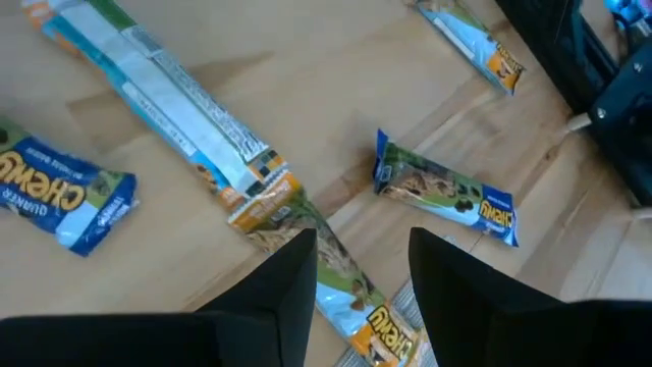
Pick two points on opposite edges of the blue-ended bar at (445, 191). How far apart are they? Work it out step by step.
Actual size ≈ 3.2 cm
Edges: (435, 214), (455, 172)
Apparent size = √((455 - 435)² + (214 - 172)²) = 47 px
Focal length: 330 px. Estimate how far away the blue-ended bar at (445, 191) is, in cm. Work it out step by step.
Distance = focal length · actual size / apparent size = 330 · 3.2 / 47 = 22.5 cm
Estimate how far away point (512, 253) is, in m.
0.245
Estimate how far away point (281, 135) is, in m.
0.199
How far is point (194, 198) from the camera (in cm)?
17.1
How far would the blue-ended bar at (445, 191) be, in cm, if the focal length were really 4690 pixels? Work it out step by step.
Distance = focal length · actual size / apparent size = 4690 · 3.2 / 47 = 319.3 cm
